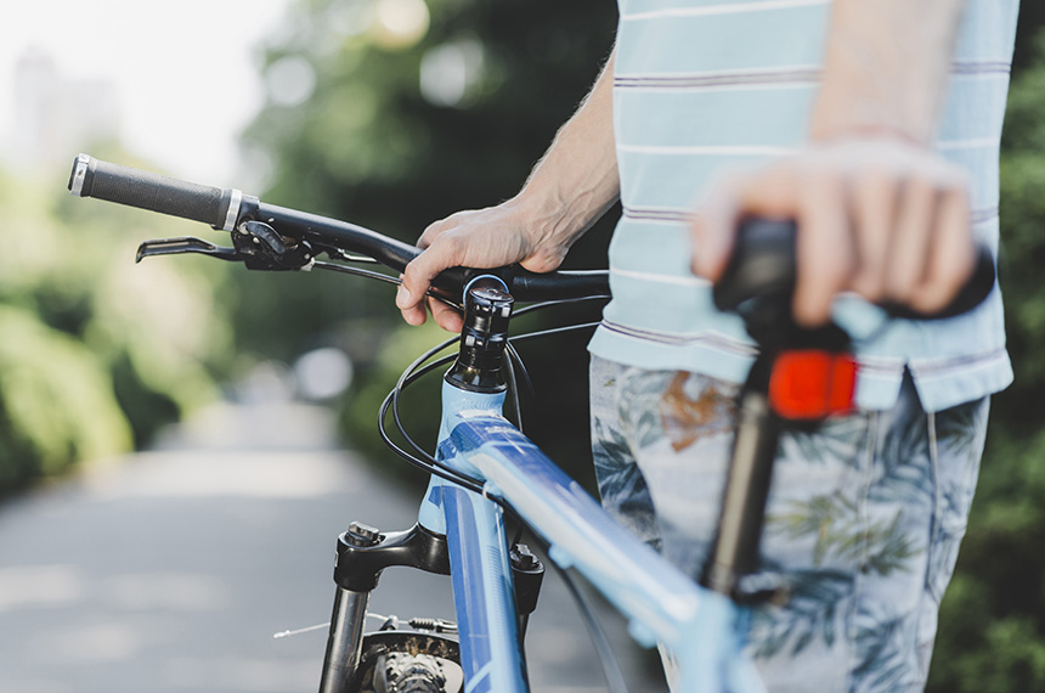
range to the brake lever at (185, 248) ... 4.5 feet.
